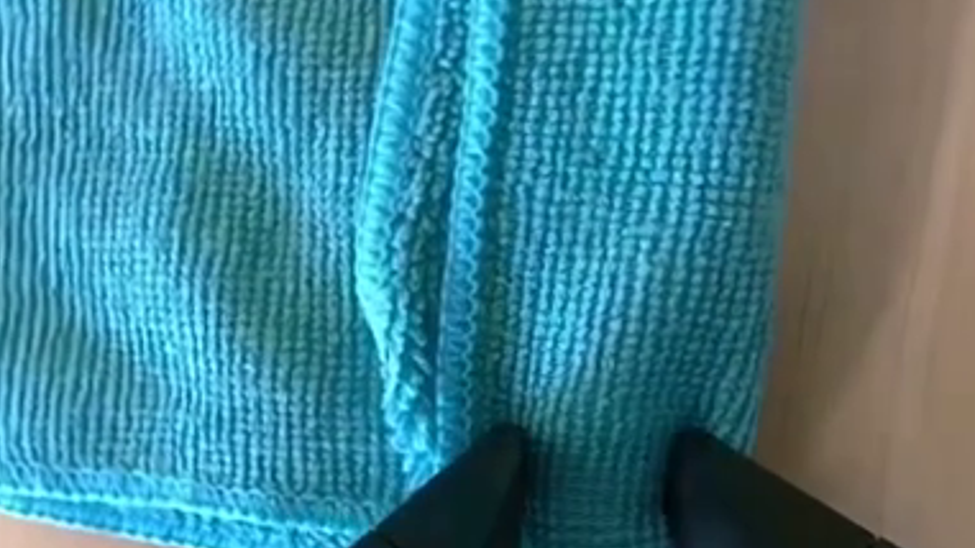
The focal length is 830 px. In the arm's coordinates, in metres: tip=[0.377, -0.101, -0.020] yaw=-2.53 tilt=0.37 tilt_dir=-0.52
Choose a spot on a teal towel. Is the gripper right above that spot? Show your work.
Teal towel: pixel (252, 157)
Spot straight below the gripper: (615, 471)
Offset right in the picture ≈ -0.048 m
Offset up in the picture ≈ 0.042 m
Picture right, in the arm's axes = (cos(yaw), sin(yaw)) = (cos(-2.53), sin(-2.53)) = (-0.819, -0.574)
Picture up, in the arm's axes = (-sin(yaw), cos(yaw)) = (0.574, -0.819)
Move = offset right * picture right + offset up * picture up = -0.048 * (-0.819, -0.574) + 0.042 * (0.574, -0.819) = (0.063, -0.007) m
New position = tip + move = (0.377, -0.101) + (0.063, -0.007) = (0.440, -0.108) m
Distance to move = sqrt(0.063^2 + (-0.007)^2) = 0.063 m
Lined up (within 0.02 m)? 0.063 >= 0.02, so no
